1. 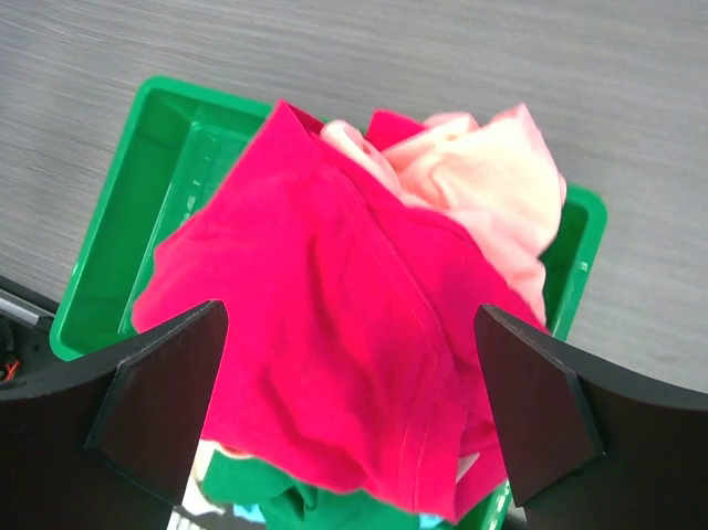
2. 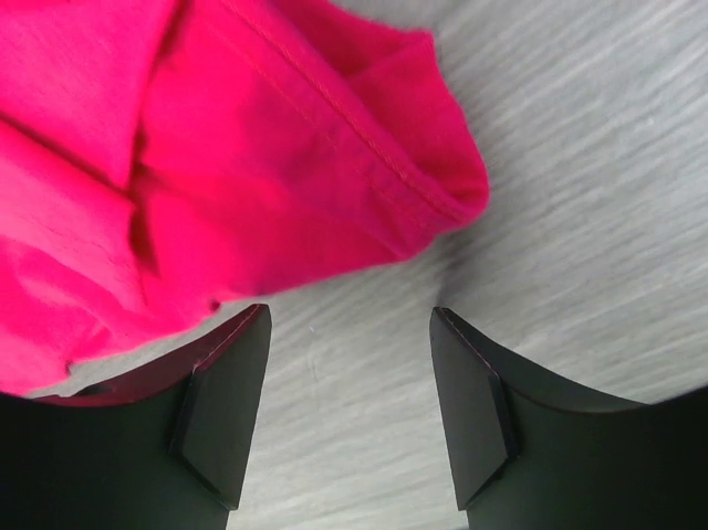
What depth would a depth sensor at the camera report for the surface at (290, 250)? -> about 14.7 cm
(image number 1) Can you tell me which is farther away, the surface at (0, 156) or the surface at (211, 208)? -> the surface at (0, 156)
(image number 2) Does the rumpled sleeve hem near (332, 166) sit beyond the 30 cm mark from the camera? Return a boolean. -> false
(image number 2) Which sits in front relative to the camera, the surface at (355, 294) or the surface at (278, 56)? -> the surface at (278, 56)
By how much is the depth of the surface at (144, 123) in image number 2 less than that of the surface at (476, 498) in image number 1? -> 9.5 cm
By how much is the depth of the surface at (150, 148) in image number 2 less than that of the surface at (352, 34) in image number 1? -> 24.6 cm
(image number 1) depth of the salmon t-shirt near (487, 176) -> about 26.1 cm
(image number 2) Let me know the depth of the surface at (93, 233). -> about 14.9 cm
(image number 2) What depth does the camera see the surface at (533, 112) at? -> about 11.8 cm
